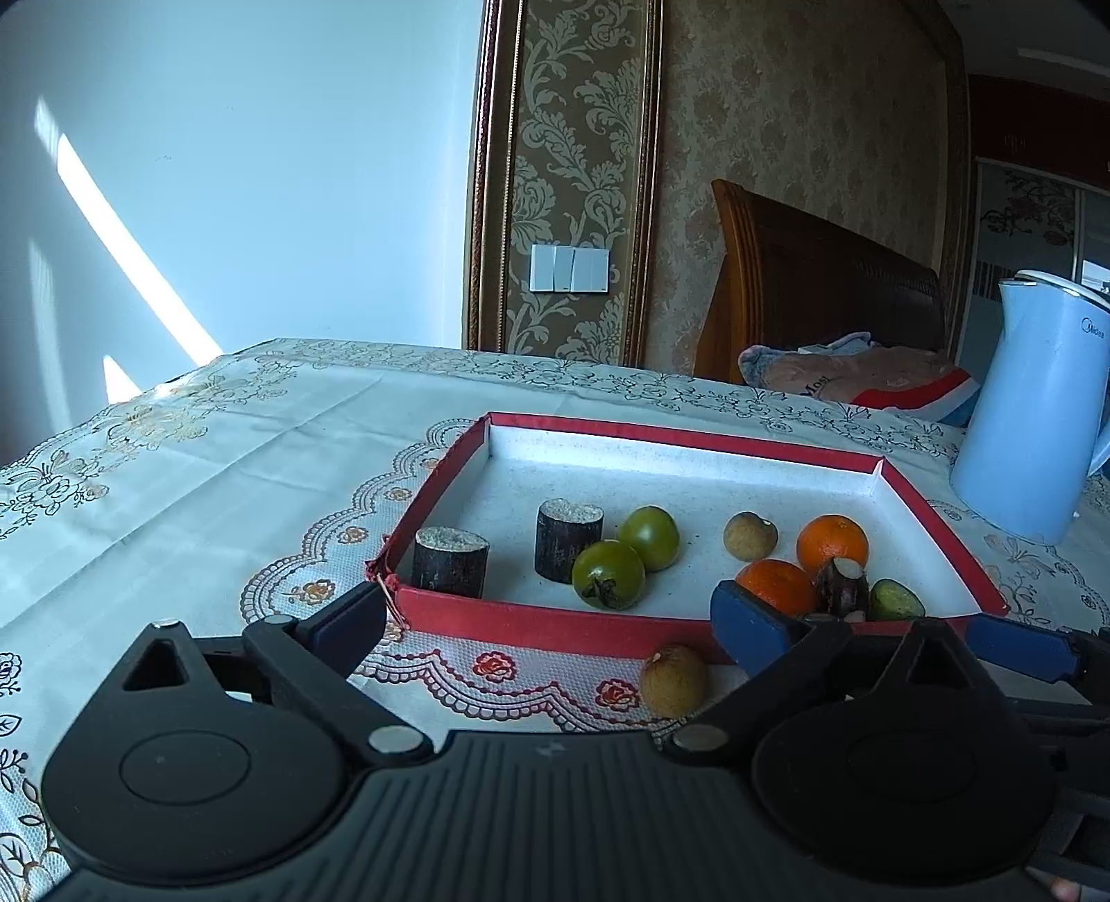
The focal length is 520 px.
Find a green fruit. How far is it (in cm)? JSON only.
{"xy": [607, 574], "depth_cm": 22.6}
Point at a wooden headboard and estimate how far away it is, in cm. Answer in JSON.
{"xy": [799, 279], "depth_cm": 122.3}
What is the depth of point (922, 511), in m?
0.287
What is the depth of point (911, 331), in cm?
173.1
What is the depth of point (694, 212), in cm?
110.3
